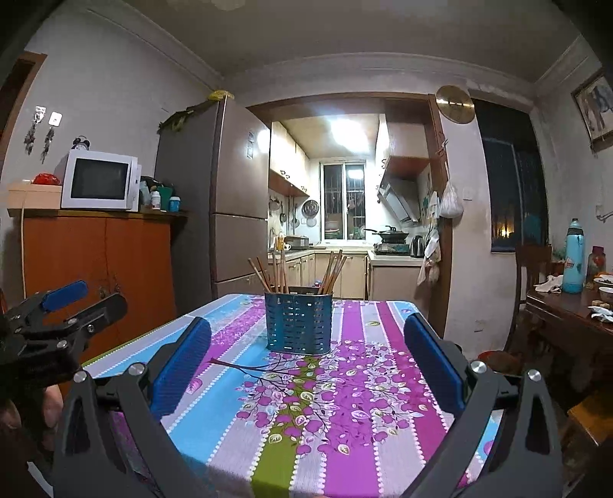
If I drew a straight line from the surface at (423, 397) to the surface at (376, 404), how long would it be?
I get 3.3 inches.

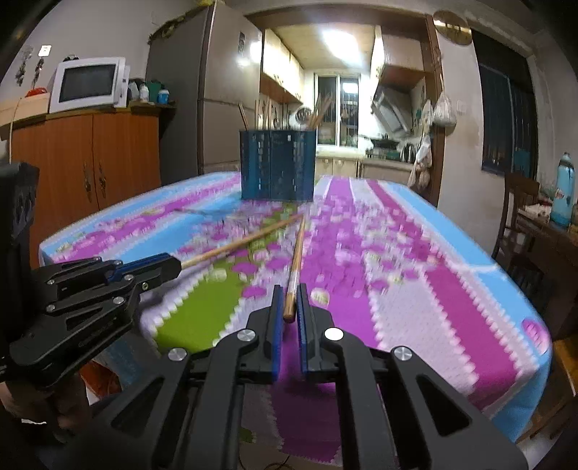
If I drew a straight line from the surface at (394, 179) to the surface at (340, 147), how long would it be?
I get 82.9 inches.

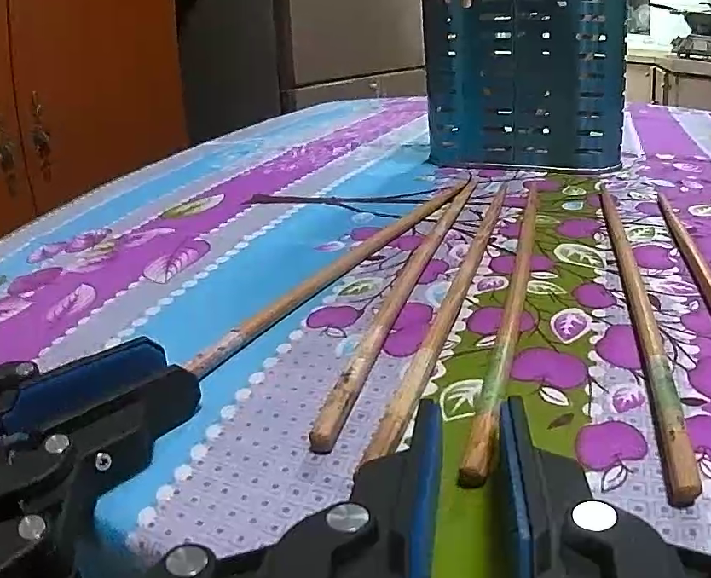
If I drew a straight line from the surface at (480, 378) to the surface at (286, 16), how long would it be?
I get 38.7 inches.

